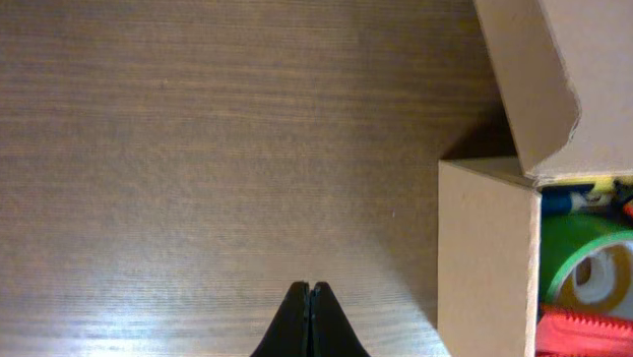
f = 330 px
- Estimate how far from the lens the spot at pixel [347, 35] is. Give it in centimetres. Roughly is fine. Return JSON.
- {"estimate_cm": 22}
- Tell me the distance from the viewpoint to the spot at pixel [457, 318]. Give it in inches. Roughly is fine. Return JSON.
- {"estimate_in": 9}
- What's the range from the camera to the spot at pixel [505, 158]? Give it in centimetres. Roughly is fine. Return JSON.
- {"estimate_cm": 22}
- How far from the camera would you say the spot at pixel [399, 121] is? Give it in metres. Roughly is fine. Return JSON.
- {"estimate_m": 0.23}
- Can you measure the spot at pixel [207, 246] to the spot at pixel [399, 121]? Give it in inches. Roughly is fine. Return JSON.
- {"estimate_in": 6}
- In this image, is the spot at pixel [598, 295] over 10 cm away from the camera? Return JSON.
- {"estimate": true}
